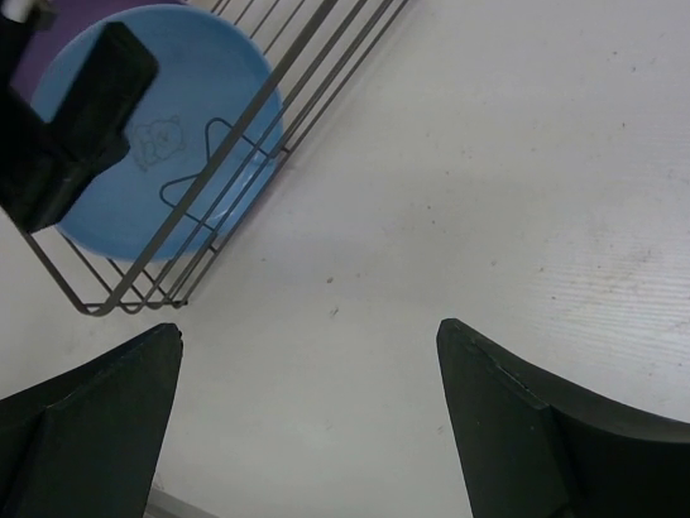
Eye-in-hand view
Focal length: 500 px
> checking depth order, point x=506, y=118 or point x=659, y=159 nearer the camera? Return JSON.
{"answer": "point x=659, y=159"}
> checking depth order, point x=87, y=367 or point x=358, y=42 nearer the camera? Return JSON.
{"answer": "point x=87, y=367"}
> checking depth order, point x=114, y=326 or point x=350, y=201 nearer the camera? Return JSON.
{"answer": "point x=350, y=201"}
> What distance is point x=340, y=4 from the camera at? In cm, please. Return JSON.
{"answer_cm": 47.4}
